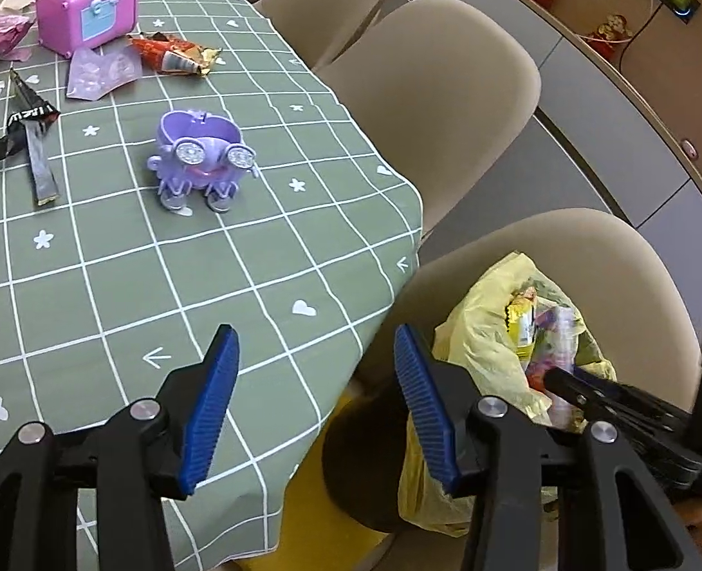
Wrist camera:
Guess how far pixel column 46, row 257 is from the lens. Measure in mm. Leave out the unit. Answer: 185
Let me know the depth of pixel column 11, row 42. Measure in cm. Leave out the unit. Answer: 19.8
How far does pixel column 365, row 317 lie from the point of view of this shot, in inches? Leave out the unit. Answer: 10.7
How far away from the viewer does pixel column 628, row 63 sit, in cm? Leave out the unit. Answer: 73.4
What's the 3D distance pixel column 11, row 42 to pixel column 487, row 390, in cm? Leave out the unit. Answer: 45.7
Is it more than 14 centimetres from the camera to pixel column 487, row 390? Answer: yes
